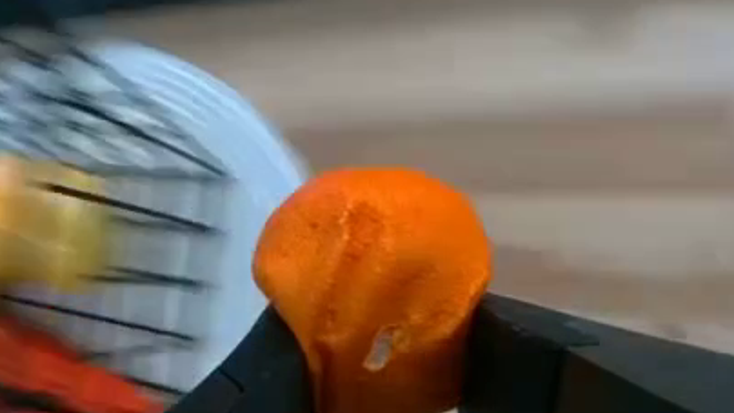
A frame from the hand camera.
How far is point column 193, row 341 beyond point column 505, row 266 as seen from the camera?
Approx. 0.036 m.
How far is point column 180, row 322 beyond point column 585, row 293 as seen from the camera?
Approx. 0.050 m.
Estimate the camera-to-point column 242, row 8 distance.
Approx. 0.297 m.
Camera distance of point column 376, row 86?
Approx. 0.267 m.
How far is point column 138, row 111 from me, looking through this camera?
Approx. 0.306 m.
